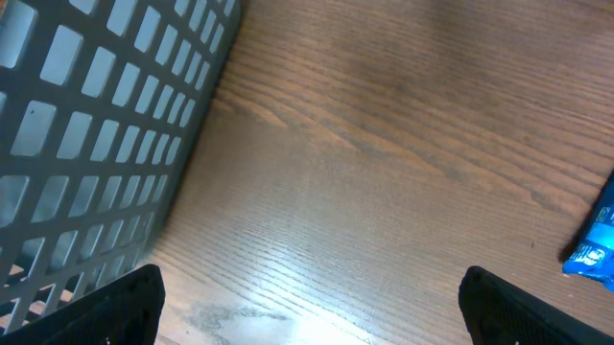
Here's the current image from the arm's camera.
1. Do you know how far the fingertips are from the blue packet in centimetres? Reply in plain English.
Distance is 30 cm.
